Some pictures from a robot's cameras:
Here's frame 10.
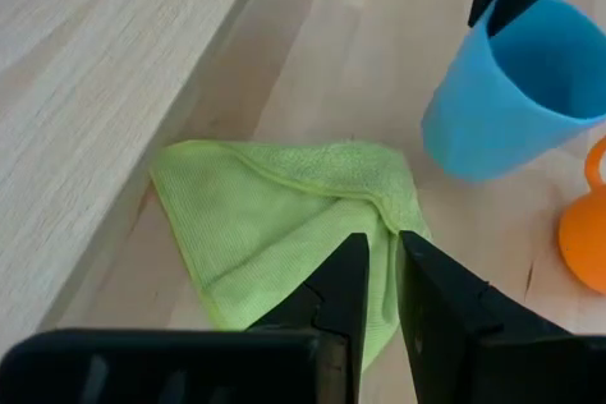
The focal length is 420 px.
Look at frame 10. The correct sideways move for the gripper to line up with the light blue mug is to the right.
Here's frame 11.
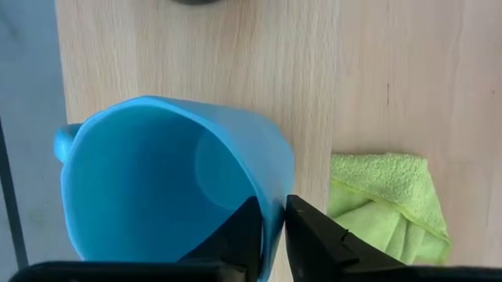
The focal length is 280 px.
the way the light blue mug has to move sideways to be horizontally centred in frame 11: right.
